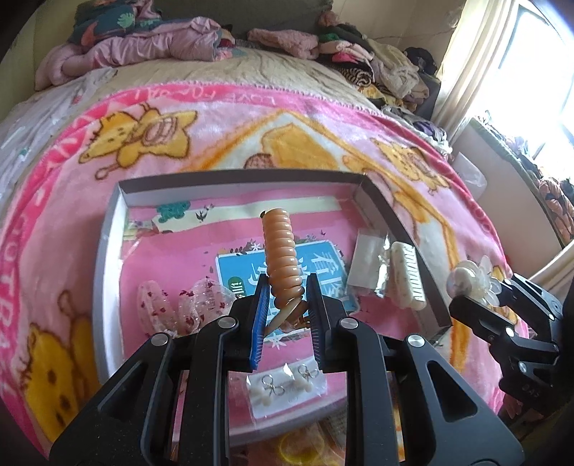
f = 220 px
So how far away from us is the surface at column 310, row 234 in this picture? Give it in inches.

9.4

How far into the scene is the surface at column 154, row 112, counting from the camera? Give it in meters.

0.326

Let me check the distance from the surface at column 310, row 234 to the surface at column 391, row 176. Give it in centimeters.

24.0

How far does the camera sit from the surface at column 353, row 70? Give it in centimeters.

112.4

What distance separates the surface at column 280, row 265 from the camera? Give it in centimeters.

11.3

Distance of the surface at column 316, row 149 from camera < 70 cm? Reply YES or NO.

YES

